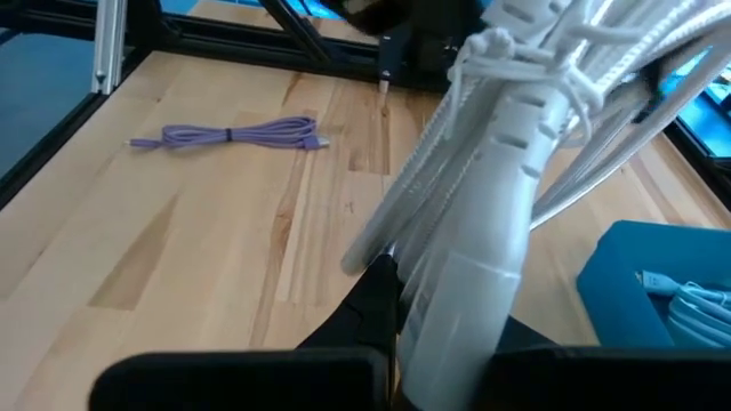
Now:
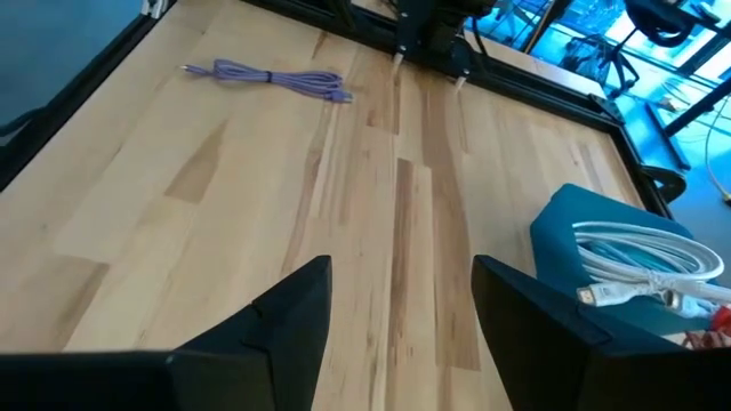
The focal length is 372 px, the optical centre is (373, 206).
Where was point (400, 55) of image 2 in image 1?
[385, 82]
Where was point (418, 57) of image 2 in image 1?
[406, 81]
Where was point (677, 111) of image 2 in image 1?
out of view
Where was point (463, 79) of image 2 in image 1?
hidden
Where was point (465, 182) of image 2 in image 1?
hidden
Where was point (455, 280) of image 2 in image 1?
hidden
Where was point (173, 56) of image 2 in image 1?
[120, 132]
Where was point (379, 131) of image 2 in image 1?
[365, 175]
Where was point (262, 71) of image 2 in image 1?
[221, 130]
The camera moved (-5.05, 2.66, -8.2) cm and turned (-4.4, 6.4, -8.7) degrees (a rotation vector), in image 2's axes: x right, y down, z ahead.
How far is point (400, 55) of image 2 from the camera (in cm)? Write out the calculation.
Same point in image 1: (385, 82)
Lens distortion: small
Without the rotation = (385, 82) rotated by (4.4, -6.4, 8.7) degrees = (365, 50)
Shift in x = 365 − 400 = -35 px
Pixels from centre = 365 − 373 = -8 px
Depth = (focal length × move right − pixels from centre × move ahead) / shift = (372 × (-5.05) − (-8) × (-8.2)) / (-35) = (-1878.6 − 65.6) / (-35) = -1944.2 / (-35) = 55.5 cm
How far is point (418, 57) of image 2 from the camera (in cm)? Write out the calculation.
Same point in image 1: (406, 81)
Lens distortion: small
Without the rotation = (406, 81) rotated by (4.4, -6.4, 8.7) degrees = (386, 53)
Shift in x = 386 − 418 = -32 px
Pixels from centre = 386 − 373 = 13 px
Depth = (focal length × move right − pixels from centre × move ahead) / shift = (372 × (-5.05) − 13 × (-8.2)) / (-32) = (-1878.6 − (-106.6)) / (-32) = -1772 / (-32) = 55.4 cm
